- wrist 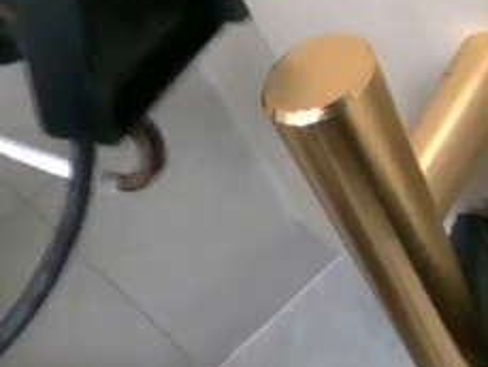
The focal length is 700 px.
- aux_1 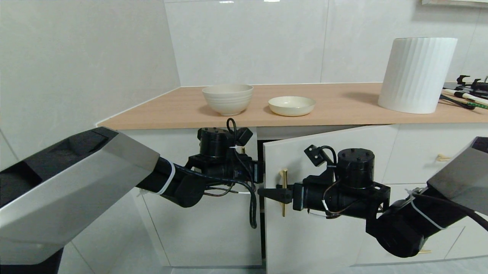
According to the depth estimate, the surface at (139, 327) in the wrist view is 80.1 centimetres from the camera.
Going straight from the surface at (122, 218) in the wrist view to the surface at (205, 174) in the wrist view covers 10.1 centimetres.
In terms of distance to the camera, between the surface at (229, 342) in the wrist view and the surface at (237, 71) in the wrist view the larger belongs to the surface at (229, 342) in the wrist view.
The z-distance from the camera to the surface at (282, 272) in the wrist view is 87.6 centimetres.
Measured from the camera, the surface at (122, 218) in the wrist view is 72.7 centimetres away.
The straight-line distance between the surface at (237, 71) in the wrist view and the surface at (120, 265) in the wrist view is 23.9 centimetres.
